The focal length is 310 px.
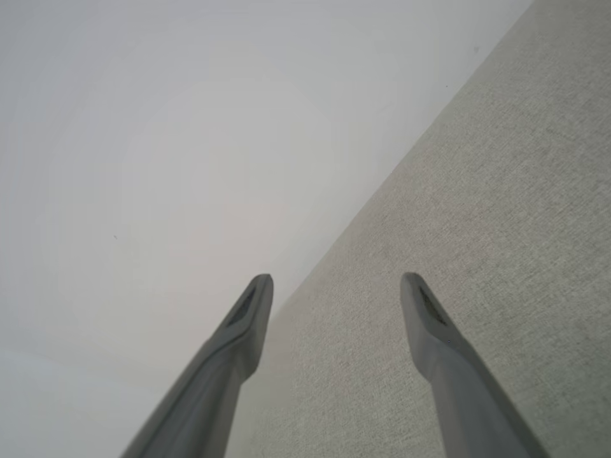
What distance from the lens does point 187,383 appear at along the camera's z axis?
68 mm

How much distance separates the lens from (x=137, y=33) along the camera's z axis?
516 millimetres

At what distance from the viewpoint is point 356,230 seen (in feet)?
1.378

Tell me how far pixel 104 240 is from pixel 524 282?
780 millimetres

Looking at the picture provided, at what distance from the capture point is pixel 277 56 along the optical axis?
20.65 inches

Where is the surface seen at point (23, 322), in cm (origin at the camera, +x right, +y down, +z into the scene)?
(-75.0, 24.8, 85.4)

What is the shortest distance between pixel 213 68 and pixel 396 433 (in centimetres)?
56.1

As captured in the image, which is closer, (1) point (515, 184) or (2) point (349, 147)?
(1) point (515, 184)

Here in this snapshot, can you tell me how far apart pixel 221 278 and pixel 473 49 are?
26.22 inches

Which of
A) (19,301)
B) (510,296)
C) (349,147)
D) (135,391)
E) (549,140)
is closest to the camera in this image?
(510,296)

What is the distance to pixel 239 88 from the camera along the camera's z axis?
550 mm

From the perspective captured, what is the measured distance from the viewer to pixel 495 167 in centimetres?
22.9

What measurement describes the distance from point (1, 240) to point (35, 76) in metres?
0.391

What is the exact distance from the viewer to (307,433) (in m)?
0.276

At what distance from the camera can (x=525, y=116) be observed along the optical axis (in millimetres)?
230

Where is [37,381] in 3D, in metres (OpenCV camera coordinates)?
(-0.841, 0.477, 0.986)

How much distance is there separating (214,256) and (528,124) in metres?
0.634

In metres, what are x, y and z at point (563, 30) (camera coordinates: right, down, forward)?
(0.208, -0.162, 0.242)

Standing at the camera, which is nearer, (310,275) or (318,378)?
(318,378)

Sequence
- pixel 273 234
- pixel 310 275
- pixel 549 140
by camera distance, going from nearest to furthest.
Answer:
pixel 549 140
pixel 310 275
pixel 273 234

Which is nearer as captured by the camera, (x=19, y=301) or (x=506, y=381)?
(x=506, y=381)

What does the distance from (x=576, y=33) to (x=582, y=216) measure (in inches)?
6.67

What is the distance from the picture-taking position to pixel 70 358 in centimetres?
92.3
